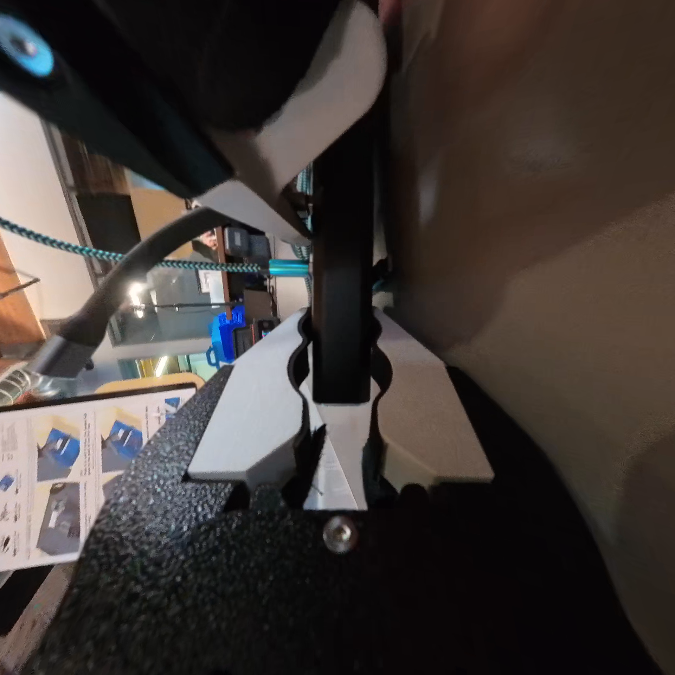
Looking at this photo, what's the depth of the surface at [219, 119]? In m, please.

0.059 m.

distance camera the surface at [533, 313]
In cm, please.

7.2 cm.

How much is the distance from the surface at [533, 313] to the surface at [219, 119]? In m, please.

0.085 m.

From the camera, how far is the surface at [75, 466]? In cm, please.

54.3 cm.

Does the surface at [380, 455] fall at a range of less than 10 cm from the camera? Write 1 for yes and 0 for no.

1

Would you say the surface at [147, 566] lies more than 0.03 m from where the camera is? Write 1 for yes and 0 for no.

1

